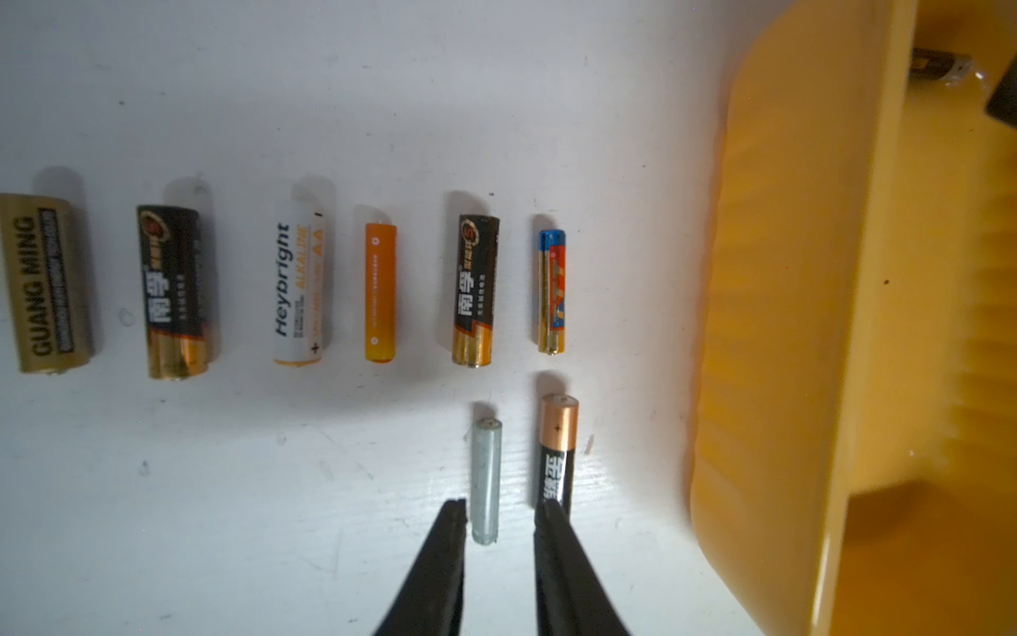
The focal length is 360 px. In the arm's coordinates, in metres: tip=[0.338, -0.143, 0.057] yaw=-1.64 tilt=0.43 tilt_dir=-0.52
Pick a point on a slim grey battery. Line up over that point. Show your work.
Slim grey battery: pixel (485, 427)
Spot straight below the gripper: (484, 447)
Error right in the image ≈ 0.001 m
Error up in the image ≈ 0.007 m
Image right, in the arm's axes = (cos(yaw), sin(yaw)) = (cos(-1.64), sin(-1.64)) = (-0.069, -0.998)
Image up, in the arm's axes = (-sin(yaw), cos(yaw)) = (0.998, -0.069)
Move = error right · image right + error up · image up = 0.001 · (-0.069, -0.998) + 0.007 · (0.998, -0.069) = (0.007, -0.001) m
New position = tip + move = (0.338, -0.143) + (0.007, -0.001) = (0.345, -0.144) m
Length of the move = √(0.007² + (-0.001)²) = 0.007 m
Lined up before moving (within 0.02 m)? 0.007 < 0.02, so yes
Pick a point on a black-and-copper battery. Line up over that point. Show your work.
Black-and-copper battery: pixel (167, 226)
Spot straight below the gripper: (484, 447)
Error right in the image ≈ -0.092 m
Error up in the image ≈ 0.073 m
Image right, in the arm's axes = (cos(yaw), sin(yaw)) = (cos(-1.64), sin(-1.64)) = (-0.069, -0.998)
Image up, in the arm's axes = (-sin(yaw), cos(yaw)) = (0.998, -0.069)
Move = error right · image right + error up · image up = -0.092 · (-0.069, -0.998) + 0.073 · (0.998, -0.069) = (0.079, 0.087) m
New position = tip + move = (0.338, -0.143) + (0.079, 0.087) = (0.417, -0.056) m
Length of the move = √(0.079² + 0.087²) = 0.118 m
Lined up before moving (within 0.02 m)? 0.118 ≥ 0.02, so no
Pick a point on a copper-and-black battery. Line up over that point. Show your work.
Copper-and-black battery: pixel (559, 407)
Spot straight below the gripper: (484, 447)
Error right in the image ≈ 0.027 m
Error up in the image ≈ 0.016 m
Image right, in the arm's axes = (cos(yaw), sin(yaw)) = (cos(-1.64), sin(-1.64)) = (-0.069, -0.998)
Image up, in the arm's axes = (-sin(yaw), cos(yaw)) = (0.998, -0.069)
Move = error right · image right + error up · image up = 0.027 · (-0.069, -0.998) + 0.016 · (0.998, -0.069) = (0.014, -0.028) m
New position = tip + move = (0.338, -0.143) + (0.014, -0.028) = (0.352, -0.171) m
Length of the move = √(0.014² + (-0.028)²) = 0.031 m
Lined up before moving (within 0.02 m)? 0.031 ≥ 0.02, so no
